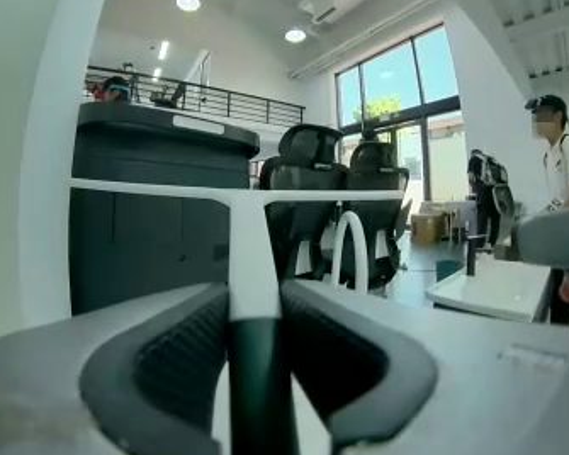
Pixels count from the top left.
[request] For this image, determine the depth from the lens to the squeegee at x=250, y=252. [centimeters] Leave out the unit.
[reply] 12.1
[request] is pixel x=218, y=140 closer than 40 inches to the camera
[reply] Yes.
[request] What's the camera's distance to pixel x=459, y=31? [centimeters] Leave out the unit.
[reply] 346.1
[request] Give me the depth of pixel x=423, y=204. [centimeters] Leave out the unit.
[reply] 476.3
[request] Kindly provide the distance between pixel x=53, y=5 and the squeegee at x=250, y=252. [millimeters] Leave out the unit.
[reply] 293
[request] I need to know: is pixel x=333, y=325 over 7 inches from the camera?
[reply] No.
